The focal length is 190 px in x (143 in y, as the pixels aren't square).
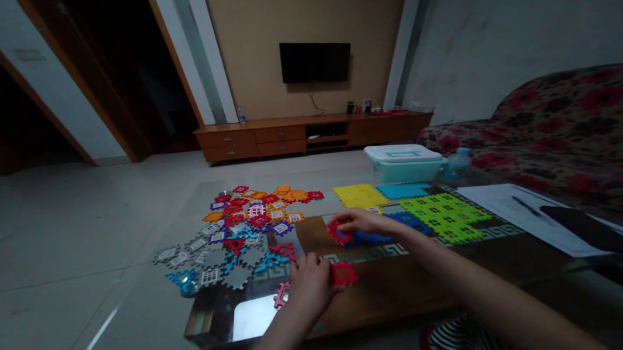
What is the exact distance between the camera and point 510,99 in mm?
1412

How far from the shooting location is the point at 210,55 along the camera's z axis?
1459 millimetres

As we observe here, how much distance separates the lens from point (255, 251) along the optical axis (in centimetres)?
44.6

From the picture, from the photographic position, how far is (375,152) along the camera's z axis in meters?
0.76

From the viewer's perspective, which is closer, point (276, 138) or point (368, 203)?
point (368, 203)

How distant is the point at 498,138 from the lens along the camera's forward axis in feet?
4.27

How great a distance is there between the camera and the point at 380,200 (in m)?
0.64

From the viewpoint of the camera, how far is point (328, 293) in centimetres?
32.6

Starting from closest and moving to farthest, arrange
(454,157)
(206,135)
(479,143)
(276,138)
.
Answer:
(454,157) → (479,143) → (206,135) → (276,138)

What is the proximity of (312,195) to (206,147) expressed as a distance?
1.48 meters

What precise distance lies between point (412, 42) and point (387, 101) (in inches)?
31.06

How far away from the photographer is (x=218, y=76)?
1.62 m

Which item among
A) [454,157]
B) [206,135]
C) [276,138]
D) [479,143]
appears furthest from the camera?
[276,138]

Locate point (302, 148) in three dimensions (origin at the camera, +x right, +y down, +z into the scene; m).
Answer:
(-0.100, -0.401, 2.061)

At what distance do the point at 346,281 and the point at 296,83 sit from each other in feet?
7.38

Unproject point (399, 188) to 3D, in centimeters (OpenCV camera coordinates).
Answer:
(32.2, 6.4, 71.3)

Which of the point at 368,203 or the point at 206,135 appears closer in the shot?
the point at 368,203

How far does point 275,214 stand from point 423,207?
1.508ft

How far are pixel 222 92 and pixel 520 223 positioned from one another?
7.366ft

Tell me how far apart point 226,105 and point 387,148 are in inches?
69.47

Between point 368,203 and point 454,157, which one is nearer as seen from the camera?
point 368,203

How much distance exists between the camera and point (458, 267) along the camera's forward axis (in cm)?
29.1

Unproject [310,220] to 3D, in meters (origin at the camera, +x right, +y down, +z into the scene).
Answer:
(-0.007, 0.271, 0.862)
